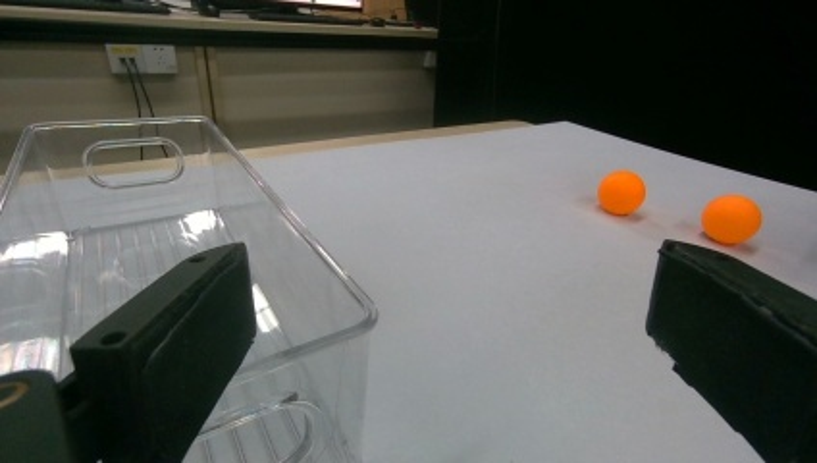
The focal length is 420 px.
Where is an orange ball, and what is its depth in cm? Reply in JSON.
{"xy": [733, 215], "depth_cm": 32.9}
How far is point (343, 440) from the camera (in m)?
0.14
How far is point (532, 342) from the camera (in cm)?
22.8
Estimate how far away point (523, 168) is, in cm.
47.8
